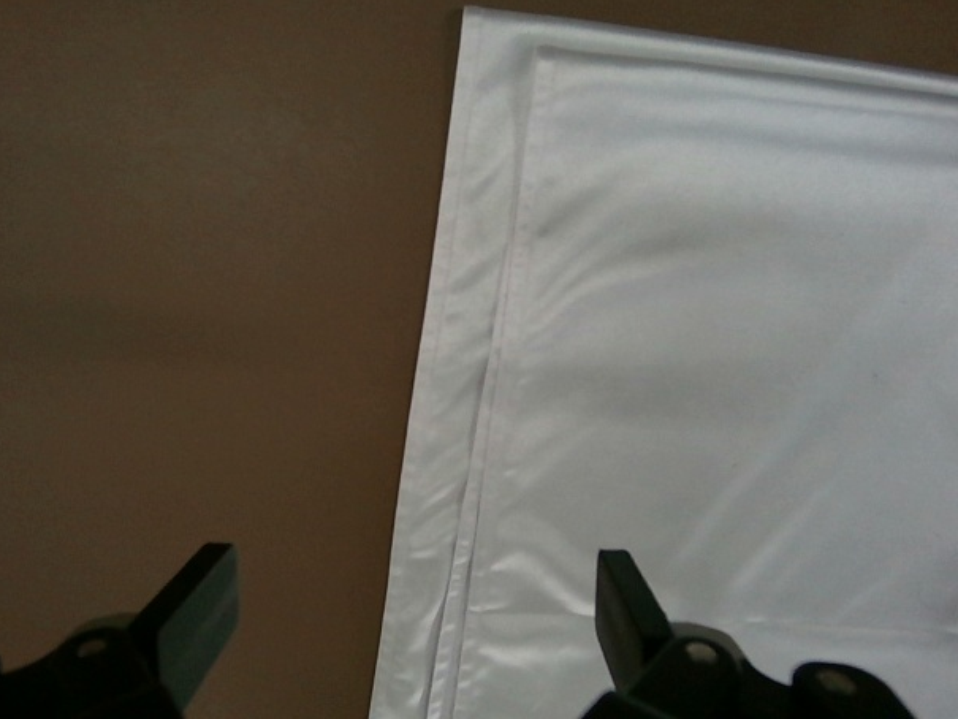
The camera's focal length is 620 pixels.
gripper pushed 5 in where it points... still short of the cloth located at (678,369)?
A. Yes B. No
A. Yes
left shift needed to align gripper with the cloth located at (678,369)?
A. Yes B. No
B. No
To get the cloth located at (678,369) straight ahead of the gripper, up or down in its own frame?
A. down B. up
B. up
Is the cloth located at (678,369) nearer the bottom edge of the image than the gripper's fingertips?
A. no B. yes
A. no
